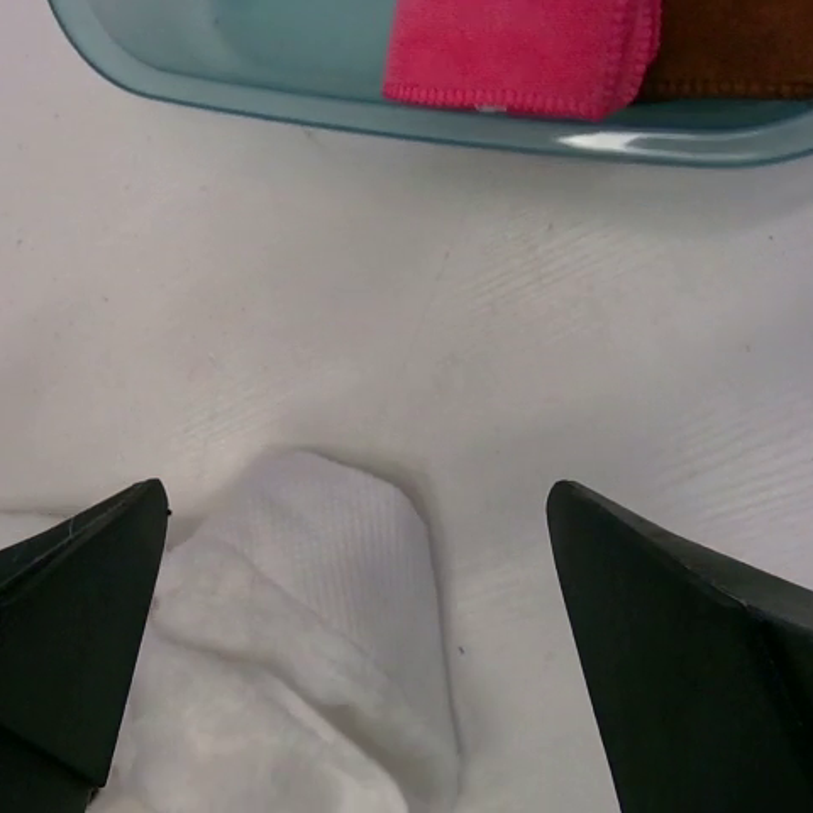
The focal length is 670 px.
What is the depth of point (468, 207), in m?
0.311
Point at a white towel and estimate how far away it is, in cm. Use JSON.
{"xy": [290, 686], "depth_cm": 28.4}
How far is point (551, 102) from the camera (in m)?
0.225
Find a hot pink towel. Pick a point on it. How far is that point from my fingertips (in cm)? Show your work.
Where the fingertips would meet: at (356, 497), depth ≈ 14.9 cm
Hot pink towel: at (539, 58), depth ≈ 22.1 cm
Forward = object depth − fingertip depth = 22.1 − 14.9 = 7.2 cm
Right of the fingertips ≈ 6.1 cm
Down from the fingertips ≈ -13.8 cm
Straight-line distance = √(forward² + right² + down²) = √(7.2² + 6.1² + (-13.8)²) = 16.7 cm
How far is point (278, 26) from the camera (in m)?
0.331
